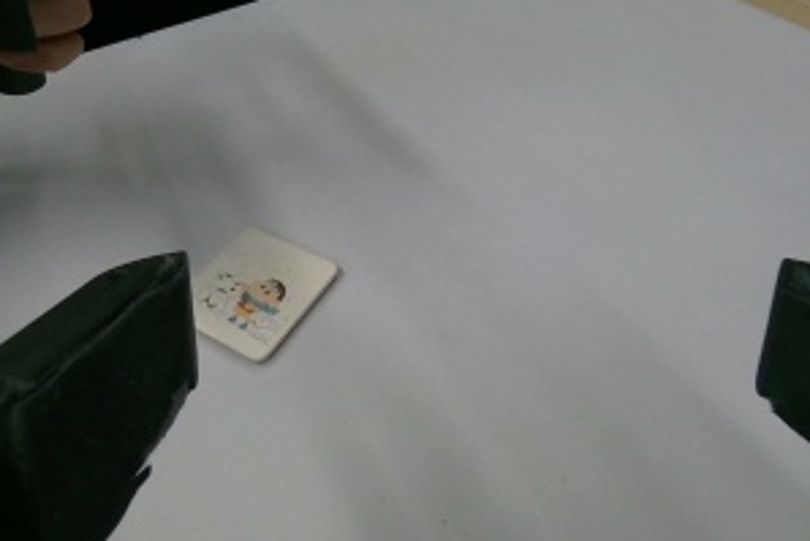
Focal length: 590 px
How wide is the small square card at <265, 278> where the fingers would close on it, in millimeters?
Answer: 57
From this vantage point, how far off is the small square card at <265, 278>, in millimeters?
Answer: 273
